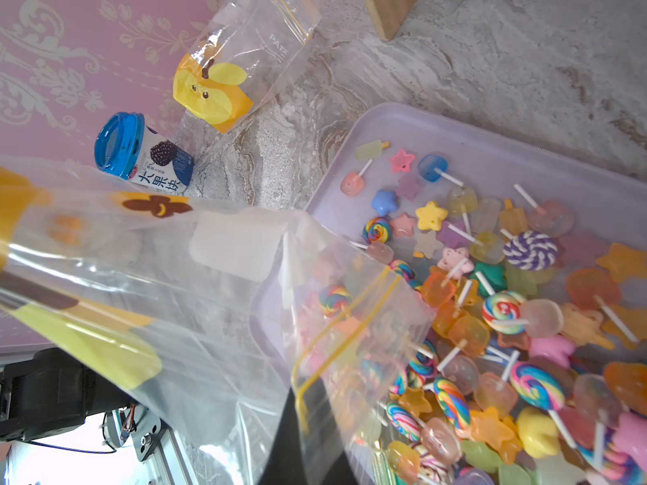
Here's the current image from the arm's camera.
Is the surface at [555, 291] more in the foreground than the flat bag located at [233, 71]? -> yes
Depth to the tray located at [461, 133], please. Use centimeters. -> approximately 23.5 cm
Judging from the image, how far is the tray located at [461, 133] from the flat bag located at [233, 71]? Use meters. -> approximately 0.257 m
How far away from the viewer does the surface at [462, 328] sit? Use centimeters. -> approximately 19.3 cm
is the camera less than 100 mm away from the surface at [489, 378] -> no
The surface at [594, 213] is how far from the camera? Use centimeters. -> approximately 18.8 cm
